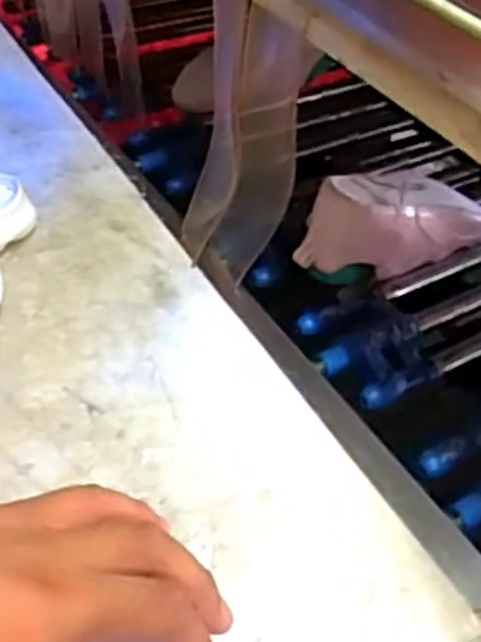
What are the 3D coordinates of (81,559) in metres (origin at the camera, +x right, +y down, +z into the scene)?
(-0.058, 0.086, 0.322)

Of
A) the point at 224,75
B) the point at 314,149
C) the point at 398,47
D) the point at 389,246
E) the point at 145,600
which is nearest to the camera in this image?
the point at 145,600

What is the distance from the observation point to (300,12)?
45.4cm

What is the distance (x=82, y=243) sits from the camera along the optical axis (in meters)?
0.605

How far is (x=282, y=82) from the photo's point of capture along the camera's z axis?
0.868 metres

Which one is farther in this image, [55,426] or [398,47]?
[55,426]

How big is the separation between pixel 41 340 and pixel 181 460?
0.127 metres

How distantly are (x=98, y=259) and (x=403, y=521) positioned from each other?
0.271 m

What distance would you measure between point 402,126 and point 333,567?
0.522 metres

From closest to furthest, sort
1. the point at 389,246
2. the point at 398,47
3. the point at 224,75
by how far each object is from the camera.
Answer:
the point at 398,47 → the point at 224,75 → the point at 389,246

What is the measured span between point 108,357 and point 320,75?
1.545ft

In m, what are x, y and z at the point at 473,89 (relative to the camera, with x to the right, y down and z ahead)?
(0.102, -0.102, 0.364)

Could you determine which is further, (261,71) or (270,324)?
(261,71)

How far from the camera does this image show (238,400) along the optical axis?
0.501 metres

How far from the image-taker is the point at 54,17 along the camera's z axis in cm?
93.4

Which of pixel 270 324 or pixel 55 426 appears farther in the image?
pixel 270 324

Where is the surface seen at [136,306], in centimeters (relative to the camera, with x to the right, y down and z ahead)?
(-6.7, -1.1, 55.7)

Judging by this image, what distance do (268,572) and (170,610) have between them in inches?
4.55

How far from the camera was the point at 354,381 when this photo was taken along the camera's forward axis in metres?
0.593

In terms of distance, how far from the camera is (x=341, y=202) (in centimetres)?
60.8

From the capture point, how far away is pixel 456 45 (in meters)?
0.360

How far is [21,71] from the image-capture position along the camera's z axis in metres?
0.790

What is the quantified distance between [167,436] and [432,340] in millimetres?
237
